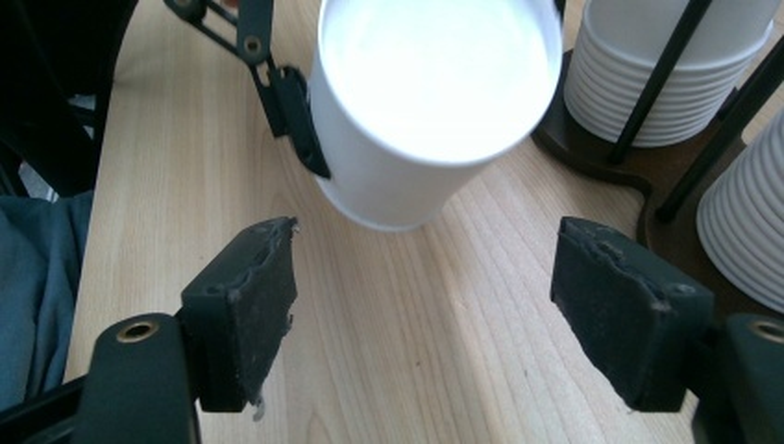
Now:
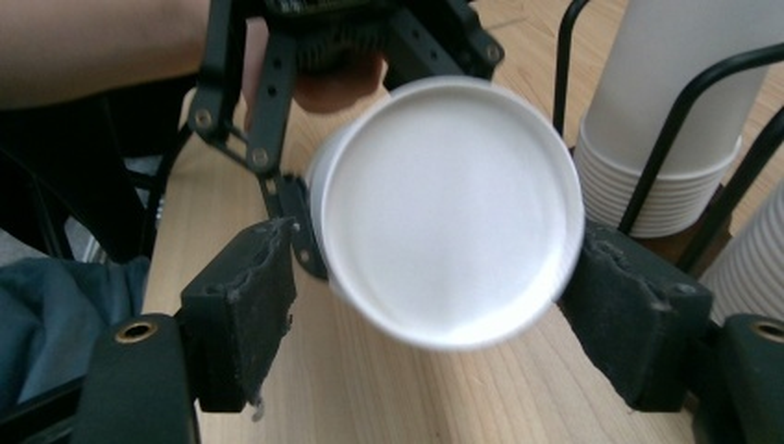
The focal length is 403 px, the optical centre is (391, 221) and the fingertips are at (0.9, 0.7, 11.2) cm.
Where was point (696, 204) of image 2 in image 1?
[714, 103]
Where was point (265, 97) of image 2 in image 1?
out of view
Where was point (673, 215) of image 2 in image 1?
[687, 117]
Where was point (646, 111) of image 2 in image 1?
out of view
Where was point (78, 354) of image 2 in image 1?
[12, 292]
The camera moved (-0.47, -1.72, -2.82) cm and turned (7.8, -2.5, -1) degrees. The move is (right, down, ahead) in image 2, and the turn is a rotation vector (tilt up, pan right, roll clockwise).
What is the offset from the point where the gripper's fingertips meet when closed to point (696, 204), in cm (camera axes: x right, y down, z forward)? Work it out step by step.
In image 1: (714, 103)
Lens distortion: small
Without the rotation = (714, 103) rotated by (-7.8, 2.5, 1) degrees = (735, 163)
Shift in y = 163 - 204 = -41 px
Pixels from centre = 163 - 221 = -58 px
Depth = (focal length * move down - pixels from centre * move ahead) / shift = (403 * (-1.72) - (-58) * (-2.82)) / (-41) = (-693.16 - 163.56) / (-41) = -856.72 / (-41) = 20.9 cm
Right of the camera: about 16.0 cm
Down from the camera: about -0.9 cm
From the fingertips = (right, down, depth) - fingertips = (16.0, -0.9, 20.9) - (0.9, 0.7, 11.2) = (15.1, -1.6, 9.7) cm
Between the fingers? no
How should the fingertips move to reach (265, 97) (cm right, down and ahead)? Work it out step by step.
In image 1: out of view, so can't triangulate
Estimated depth: about 13.6 cm
Right of the camera = (x - centre x) * depth / focal length = (265 - 391) * 13.6 / 403 = -4.3 cm
Down from the camera = (y - centre y) * depth / focal length = (97 - 221) * 13.6 / 403 = -4.2 cm
From the fingertips = (right, down, depth) - fingertips = (-4.3, -4.2, 13.6) - (0.9, 0.7, 11.2) = (-5.2, -4.9, 2.4) cm
Between the fingers? no
